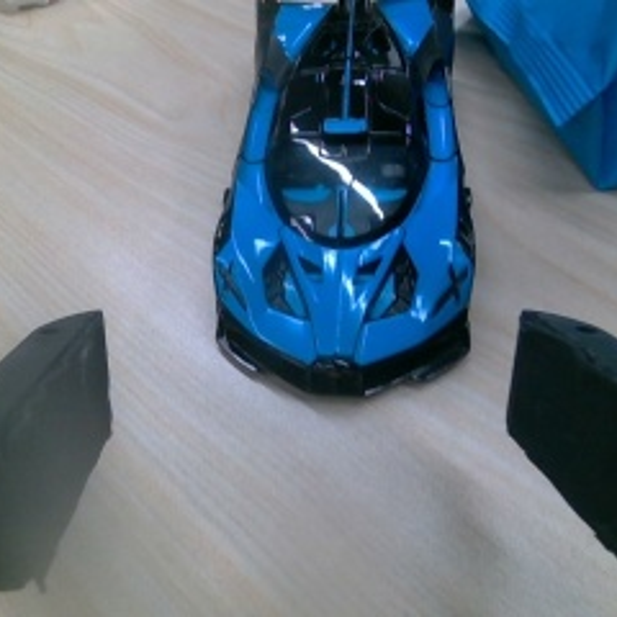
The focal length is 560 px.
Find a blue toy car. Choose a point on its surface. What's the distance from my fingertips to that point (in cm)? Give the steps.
Where the fingertips would meet: at (305, 340), depth ≈ 11.2 cm
Blue toy car: at (343, 240), depth ≈ 14.3 cm
Forward = object depth − fingertip depth = 14.3 − 11.2 = 3.1 cm
Right of the fingertips ≈ 1.2 cm
Down from the fingertips ≈ -2.4 cm
Straight-line distance = √(forward² + right² + down²) = √(3.1² + 1.2² + (-2.4)²) = 4.1 cm
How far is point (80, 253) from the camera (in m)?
0.183
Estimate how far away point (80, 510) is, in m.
0.138
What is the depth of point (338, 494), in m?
0.132
